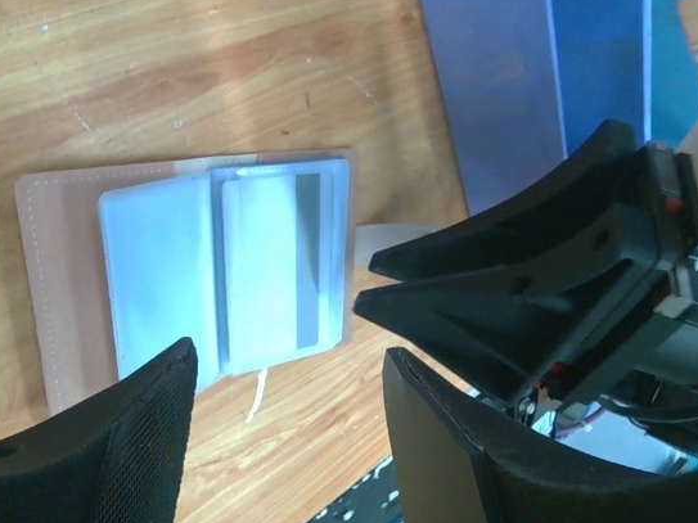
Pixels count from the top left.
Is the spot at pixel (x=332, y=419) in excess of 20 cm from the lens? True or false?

true

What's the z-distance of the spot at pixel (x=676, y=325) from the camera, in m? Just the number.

0.187

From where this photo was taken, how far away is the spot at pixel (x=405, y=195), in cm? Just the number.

31.7

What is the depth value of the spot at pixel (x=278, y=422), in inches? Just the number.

11.7

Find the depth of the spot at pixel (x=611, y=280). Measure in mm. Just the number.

187

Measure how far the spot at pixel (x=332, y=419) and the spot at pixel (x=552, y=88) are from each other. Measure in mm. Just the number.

209

